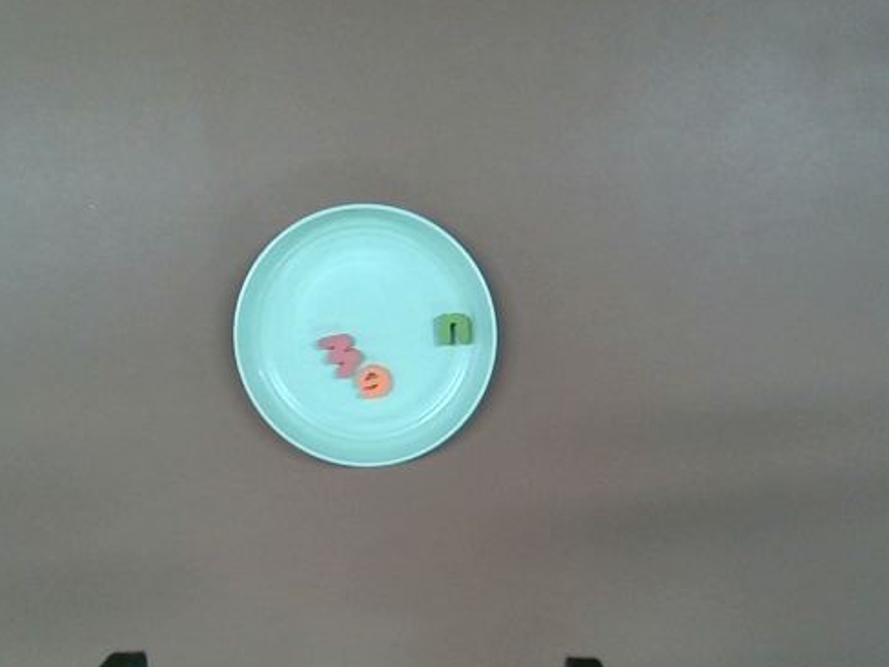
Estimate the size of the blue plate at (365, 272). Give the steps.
Actual size ≈ 19.8 cm
Edges: (234, 335), (496, 335)
Size in pixels = 496 − 234 = 262 px
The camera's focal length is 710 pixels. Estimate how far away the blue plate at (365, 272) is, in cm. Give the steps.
Depth = focal length × actual size / size in pixels = 710 × 19.8 / 262 = 53.7 cm
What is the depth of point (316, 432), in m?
0.56
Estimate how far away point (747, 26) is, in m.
0.51
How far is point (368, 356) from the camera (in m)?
0.55
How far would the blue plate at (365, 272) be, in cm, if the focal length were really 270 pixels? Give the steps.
Depth = focal length × actual size / size in pixels = 270 × 19.8 / 262 = 20.4 cm
